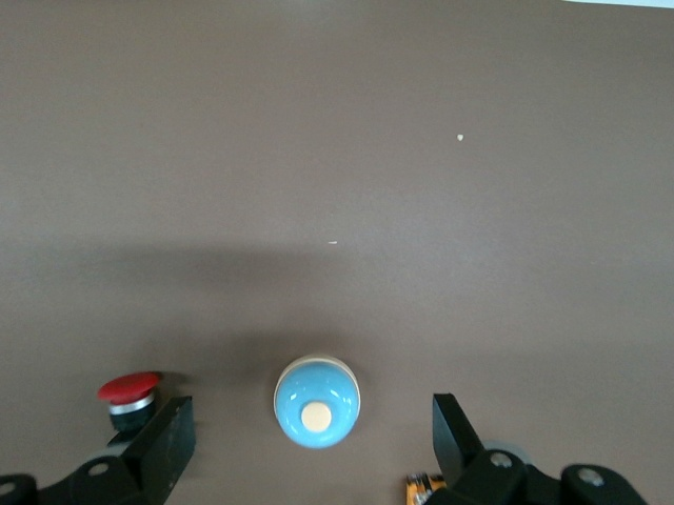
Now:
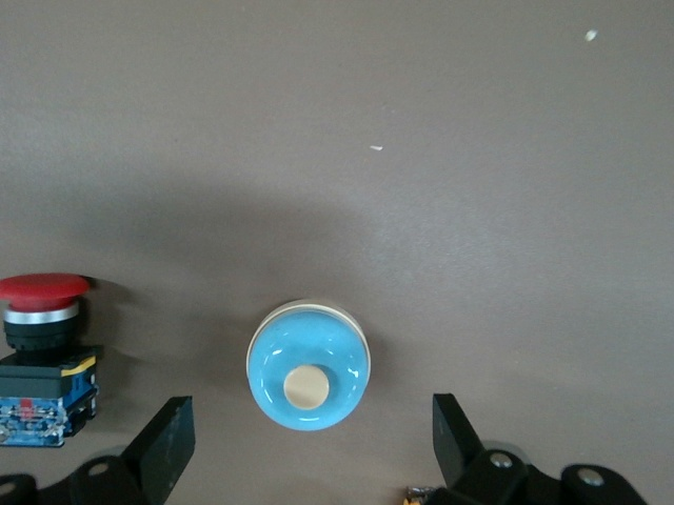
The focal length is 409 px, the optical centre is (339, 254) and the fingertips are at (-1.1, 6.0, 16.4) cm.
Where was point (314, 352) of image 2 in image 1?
[316, 391]
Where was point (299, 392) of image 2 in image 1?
[312, 421]
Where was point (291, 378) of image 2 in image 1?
[304, 412]
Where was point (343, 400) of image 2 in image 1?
[344, 420]
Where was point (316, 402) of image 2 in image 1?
[325, 425]
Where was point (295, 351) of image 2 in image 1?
[304, 393]
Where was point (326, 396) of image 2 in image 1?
[331, 419]
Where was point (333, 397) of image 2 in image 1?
[336, 419]
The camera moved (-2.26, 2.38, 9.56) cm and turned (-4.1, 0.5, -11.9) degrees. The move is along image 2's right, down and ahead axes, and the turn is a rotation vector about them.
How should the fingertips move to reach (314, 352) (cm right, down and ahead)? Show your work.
In image 1: (316, 391)
Lens distortion: small
Corrected for the turn = (316, 391) rotated by (4.1, -0.5, 11.9) degrees = (289, 352)
Shift in x = 289 - 314 = -25 px
Pixels from centre = 289 - 339 = -50 px
Depth = (focal length × move right - pixels from centre × move ahead) / shift = (409 × (-2.26) - (-50) × 9.56) / (-25) = (-924.34 - (-478)) / (-25) = -446.34 / (-25) = 17.9 cm
Right of the camera = (x - centre x) × depth / focal length = (314 - 339) × 17.9 / 409 = -1.1 cm
Down from the camera = (y - centre y) × depth / focal length = (352 - 254) × 17.9 / 409 = 4.3 cm
Offset = (right, down, depth) - fingertips = (-1.1, 4.3, 17.9) - (-1.1, 6.0, 16.4) = (0.0, -1.7, 1.5) cm
If I closed now, would that point be between the fingertips? no
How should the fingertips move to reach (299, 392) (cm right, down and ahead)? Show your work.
In image 1: (312, 421)
Lens distortion: small
Corrected for the turn = (312, 421) rotated by (4.1, -0.5, 11.9) degrees = (279, 379)
Shift in x = 279 - 299 = -20 px
Pixels from centre = 279 - 339 = -60 px
Depth = (focal length × move right - pixels from centre × move ahead) / shift = (409 × (-2.26) - (-60) × 9.56) / (-20) = (-924.34 - (-573.6)) / (-20) = -350.74 / (-20) = 17.5 cm
Right of the camera = (x - centre x) × depth / focal length = (299 - 339) × 17.5 / 409 = -1.7 cm
Down from the camera = (y - centre y) × depth / focal length = (392 - 254) × 17.5 / 409 = 5.9 cm
Offset = (right, down, depth) - fingertips = (-1.7, 5.9, 17.5) - (-1.1, 6.0, 16.4) = (-0.6, -0.1, 1.1) cm
If I closed now, would that point be between the fingertips? maybe
